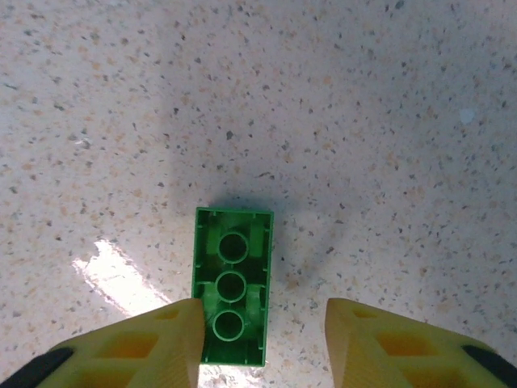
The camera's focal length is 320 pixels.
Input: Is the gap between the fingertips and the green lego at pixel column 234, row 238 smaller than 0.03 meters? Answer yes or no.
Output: no
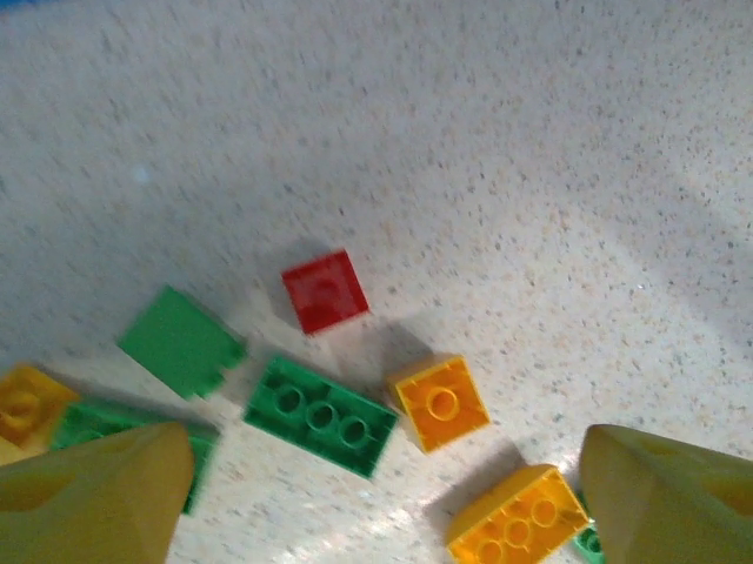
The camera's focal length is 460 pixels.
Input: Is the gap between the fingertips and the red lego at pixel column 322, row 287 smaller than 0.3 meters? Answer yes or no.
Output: yes
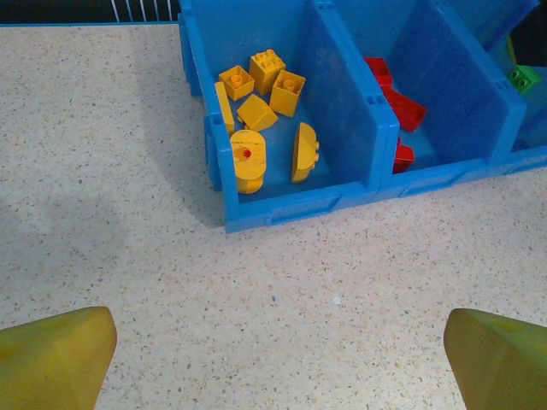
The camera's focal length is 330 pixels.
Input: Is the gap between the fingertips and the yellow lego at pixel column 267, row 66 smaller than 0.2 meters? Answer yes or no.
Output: no
